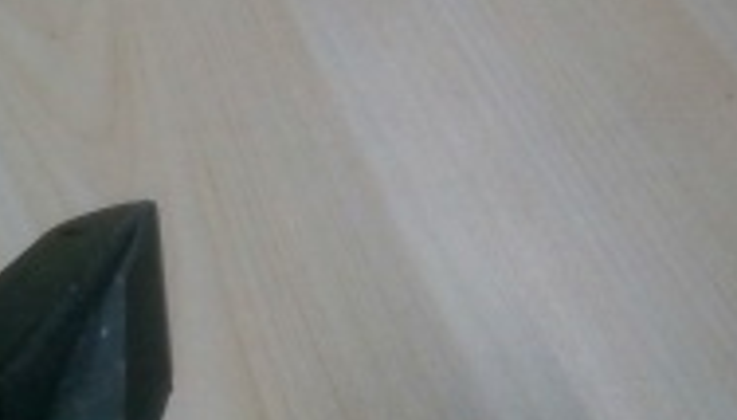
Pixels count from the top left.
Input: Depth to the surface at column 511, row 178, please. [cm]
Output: 16.9 cm
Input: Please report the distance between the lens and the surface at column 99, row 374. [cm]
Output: 7.9 cm
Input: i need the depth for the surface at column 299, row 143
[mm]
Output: 174 mm
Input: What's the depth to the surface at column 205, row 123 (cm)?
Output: 17.7 cm
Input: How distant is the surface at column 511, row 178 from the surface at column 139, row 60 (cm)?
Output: 8.4 cm
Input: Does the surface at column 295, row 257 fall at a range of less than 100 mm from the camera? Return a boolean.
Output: false
